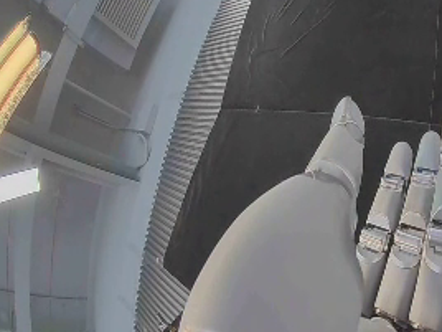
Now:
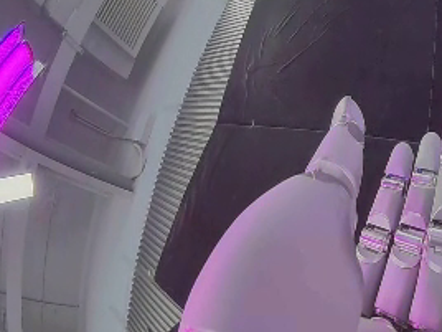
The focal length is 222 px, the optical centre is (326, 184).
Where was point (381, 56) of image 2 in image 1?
[384, 38]
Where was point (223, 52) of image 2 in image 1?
[225, 38]
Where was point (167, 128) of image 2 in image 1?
[171, 116]
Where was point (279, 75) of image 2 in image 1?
[282, 58]
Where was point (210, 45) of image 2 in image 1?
[211, 32]
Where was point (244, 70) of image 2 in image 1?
[247, 55]
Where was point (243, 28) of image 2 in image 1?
[244, 14]
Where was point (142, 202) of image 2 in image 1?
[148, 191]
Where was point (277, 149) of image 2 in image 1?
[283, 132]
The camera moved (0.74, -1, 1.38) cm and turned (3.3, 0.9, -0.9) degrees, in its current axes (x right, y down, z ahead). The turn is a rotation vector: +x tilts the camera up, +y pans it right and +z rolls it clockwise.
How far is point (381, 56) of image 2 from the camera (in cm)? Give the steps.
In image 1: (384, 38)
Lens distortion: too large to triangulate
Depth by eye ≈ 79.1 cm
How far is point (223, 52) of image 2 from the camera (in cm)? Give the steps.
In image 1: (225, 38)
Lens distortion: too large to triangulate
Depth by eye ≈ 126.9 cm
